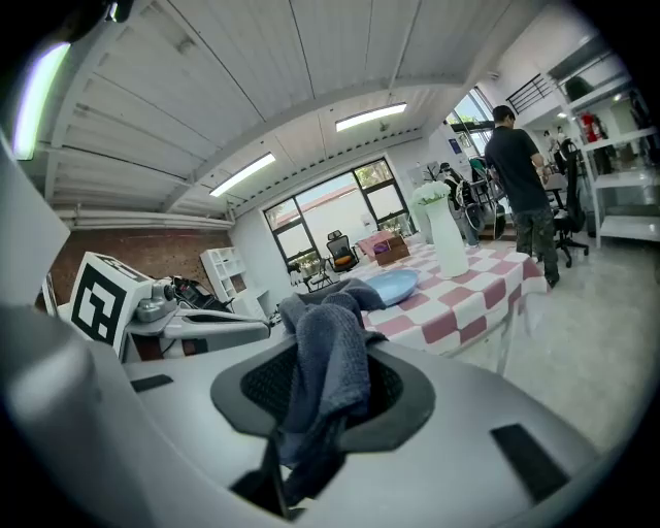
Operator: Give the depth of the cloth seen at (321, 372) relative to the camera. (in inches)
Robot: 3.1 in.
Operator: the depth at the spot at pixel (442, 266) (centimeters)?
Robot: 43.2 cm.
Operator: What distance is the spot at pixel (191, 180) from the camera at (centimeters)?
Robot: 176.8 cm.
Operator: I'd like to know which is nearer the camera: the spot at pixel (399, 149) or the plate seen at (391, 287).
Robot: The plate seen at (391, 287).
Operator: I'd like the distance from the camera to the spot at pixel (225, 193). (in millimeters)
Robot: 2858 mm.
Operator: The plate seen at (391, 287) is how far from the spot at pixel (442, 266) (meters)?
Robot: 0.192 m.
